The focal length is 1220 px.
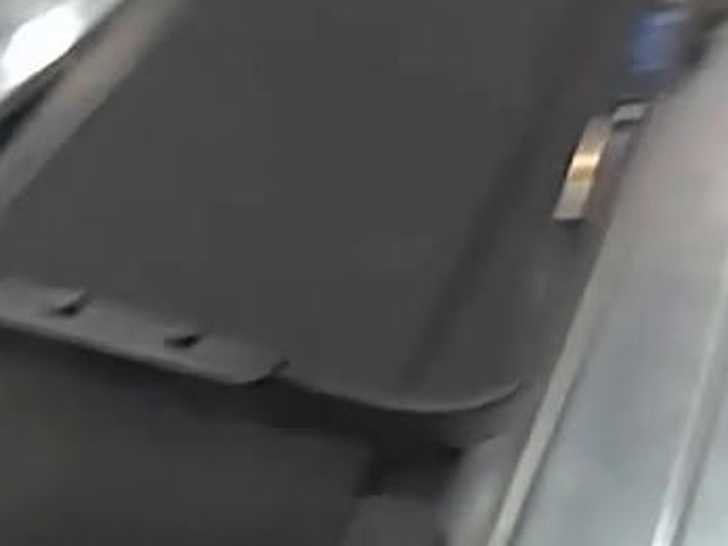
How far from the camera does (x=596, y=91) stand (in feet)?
3.984

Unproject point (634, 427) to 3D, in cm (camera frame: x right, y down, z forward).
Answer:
(19.6, 11.3, 91.2)

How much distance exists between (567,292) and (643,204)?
0.447ft

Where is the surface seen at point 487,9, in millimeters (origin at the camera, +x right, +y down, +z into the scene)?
(130, -282, 1334)

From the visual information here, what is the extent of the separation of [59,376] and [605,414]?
40.2 centimetres

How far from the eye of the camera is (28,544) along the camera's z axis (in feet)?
2.674

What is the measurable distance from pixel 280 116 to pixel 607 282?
0.387m

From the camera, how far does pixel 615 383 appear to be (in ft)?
3.112

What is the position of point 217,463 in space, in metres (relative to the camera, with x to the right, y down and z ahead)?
(-0.099, 0.127, 0.808)

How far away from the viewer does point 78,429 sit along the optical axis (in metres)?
0.835

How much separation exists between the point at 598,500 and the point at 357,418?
0.188 metres

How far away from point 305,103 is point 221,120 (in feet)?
0.290

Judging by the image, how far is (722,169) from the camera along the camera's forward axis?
114.4 cm

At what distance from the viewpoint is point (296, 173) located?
47.88 inches

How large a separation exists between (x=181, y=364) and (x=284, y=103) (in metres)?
0.517

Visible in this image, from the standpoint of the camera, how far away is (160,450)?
82.0 centimetres

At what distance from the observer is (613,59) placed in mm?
1254

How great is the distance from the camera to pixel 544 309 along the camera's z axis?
3.311 ft
